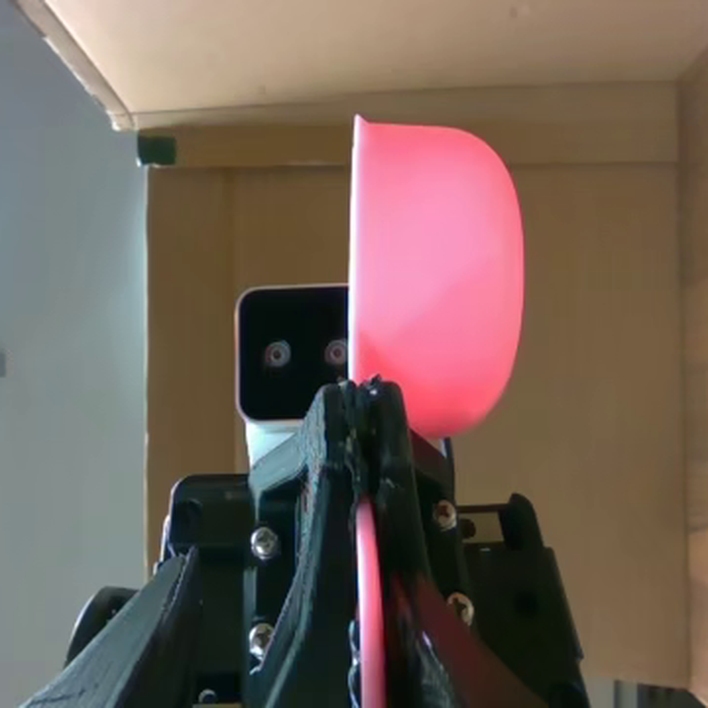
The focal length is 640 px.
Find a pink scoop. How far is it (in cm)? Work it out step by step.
Position in the image: (435, 207)
Edge pixels: (436, 128), (436, 435)
Apparent size = 435 - 128 = 307 px
Real size: about 6.6 cm
Depth = focal length * real size / apparent size = 640 * 6.6 / 307 = 13.8 cm
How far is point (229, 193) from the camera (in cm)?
93.0
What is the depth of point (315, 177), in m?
0.910
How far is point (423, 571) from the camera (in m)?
0.087
